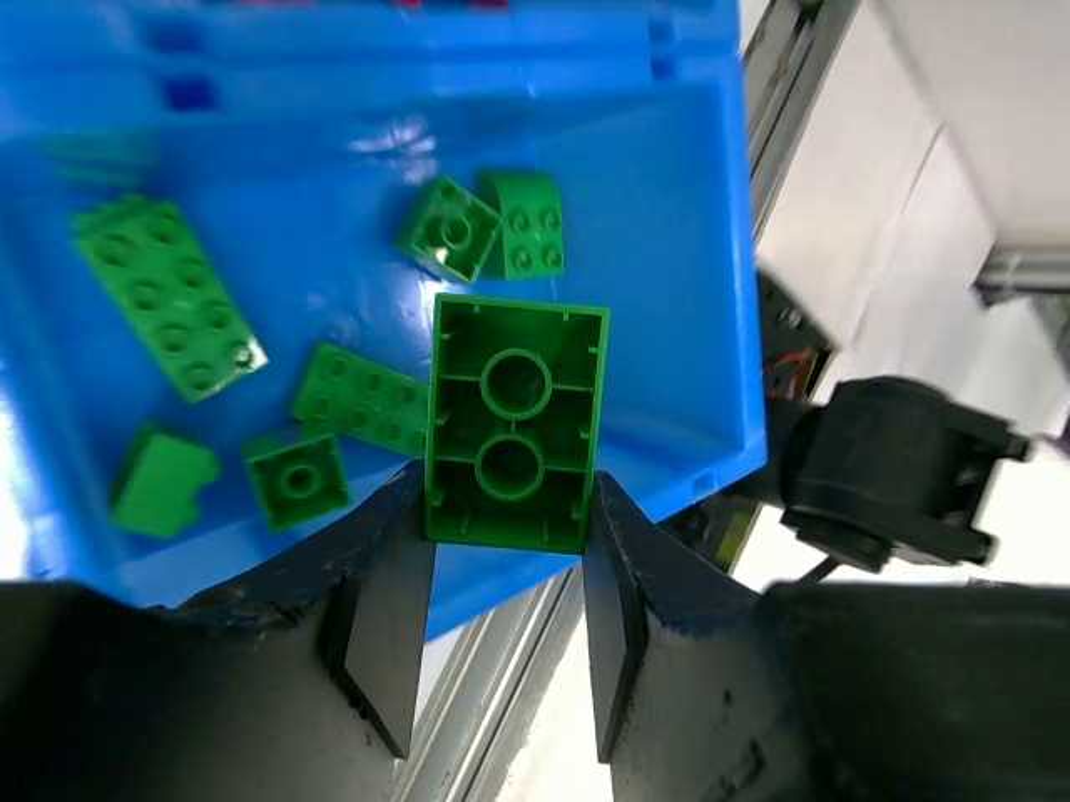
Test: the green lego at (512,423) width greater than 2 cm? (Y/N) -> Y.
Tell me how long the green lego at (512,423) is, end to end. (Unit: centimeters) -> Roughly 4.8 cm.
